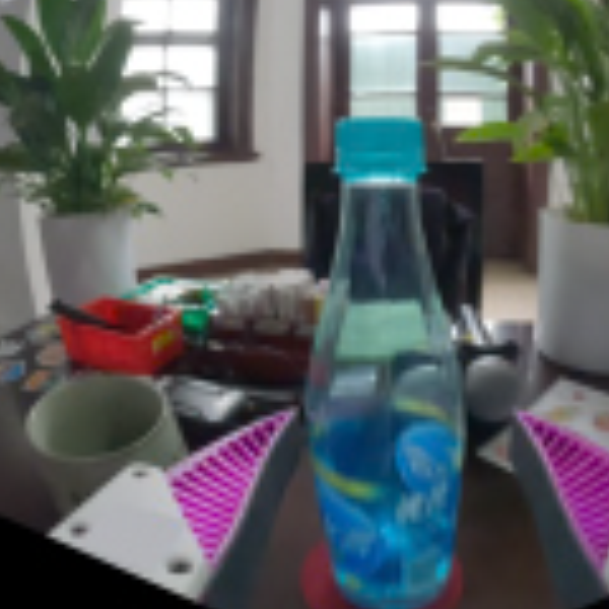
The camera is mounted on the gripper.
the surface at (433, 144) minus the surface at (124, 27) depth: 9ft
shallower of the surface at (195, 12) and the surface at (139, 352): the surface at (139, 352)
the surface at (535, 195) z-depth: 10ft
sensor-to-surface at (327, 38) distance: 10ft
real distance the surface at (195, 12) to the surface at (139, 352): 12ft
real distance the surface at (124, 27) to the surface at (433, 144): 11ft
